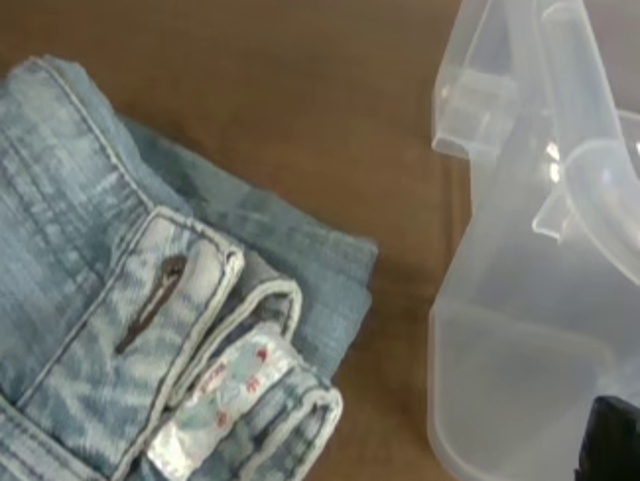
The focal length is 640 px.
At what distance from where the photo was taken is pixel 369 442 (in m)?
0.226

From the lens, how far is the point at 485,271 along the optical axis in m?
0.205

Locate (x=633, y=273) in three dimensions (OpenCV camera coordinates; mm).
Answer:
(56, 6, 118)

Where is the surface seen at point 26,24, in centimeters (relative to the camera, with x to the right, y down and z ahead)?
(-15.7, -11.6, 32.7)

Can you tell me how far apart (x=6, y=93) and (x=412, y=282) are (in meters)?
0.175

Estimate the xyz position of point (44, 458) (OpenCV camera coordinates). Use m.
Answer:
(-0.068, 0.054, 0.156)

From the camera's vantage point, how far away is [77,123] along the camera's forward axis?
0.213m

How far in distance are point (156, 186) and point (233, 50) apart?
16.3cm

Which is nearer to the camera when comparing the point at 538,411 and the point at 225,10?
the point at 538,411

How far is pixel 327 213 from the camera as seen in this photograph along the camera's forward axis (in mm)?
290

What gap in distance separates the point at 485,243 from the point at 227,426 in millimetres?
103

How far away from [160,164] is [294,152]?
0.083 metres

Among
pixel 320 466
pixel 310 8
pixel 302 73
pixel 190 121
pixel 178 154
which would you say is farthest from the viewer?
pixel 310 8

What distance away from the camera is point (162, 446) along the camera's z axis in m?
0.161

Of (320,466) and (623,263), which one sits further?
(320,466)

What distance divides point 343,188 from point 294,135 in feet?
0.134

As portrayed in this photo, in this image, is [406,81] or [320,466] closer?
[320,466]

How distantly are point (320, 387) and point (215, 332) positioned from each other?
3.1 cm

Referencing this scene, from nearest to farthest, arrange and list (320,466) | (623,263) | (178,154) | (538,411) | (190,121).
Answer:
1. (623,263)
2. (538,411)
3. (320,466)
4. (178,154)
5. (190,121)

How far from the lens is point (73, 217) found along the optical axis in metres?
0.202

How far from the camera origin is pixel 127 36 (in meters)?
0.340

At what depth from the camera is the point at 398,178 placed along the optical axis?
1.041ft

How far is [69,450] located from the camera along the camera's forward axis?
0.158 meters
